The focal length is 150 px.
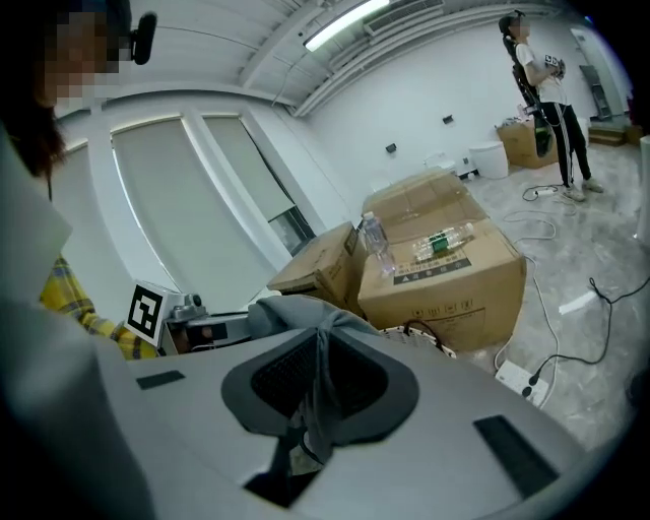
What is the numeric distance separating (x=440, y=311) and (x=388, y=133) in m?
2.812

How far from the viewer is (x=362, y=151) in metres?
2.375

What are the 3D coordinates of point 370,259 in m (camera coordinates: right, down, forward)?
(0.193, 0.015, 0.696)

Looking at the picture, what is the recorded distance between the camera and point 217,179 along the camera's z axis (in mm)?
1141

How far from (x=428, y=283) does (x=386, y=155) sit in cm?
267.6

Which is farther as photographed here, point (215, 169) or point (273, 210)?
point (273, 210)

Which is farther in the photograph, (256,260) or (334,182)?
(334,182)

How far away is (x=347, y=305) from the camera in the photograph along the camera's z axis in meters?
0.792

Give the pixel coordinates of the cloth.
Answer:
(317, 391)

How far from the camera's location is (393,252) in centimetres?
64.1

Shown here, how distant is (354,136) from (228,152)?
2.065 m

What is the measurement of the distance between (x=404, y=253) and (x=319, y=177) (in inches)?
78.26

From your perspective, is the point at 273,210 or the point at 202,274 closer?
the point at 202,274

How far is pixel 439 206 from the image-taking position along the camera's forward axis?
58.9 cm

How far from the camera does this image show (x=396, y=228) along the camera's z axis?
70.1 cm

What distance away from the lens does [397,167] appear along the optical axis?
7.501 feet

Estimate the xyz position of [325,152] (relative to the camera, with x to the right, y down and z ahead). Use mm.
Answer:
(-55, -1910, 2529)

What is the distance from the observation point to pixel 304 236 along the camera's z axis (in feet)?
6.829
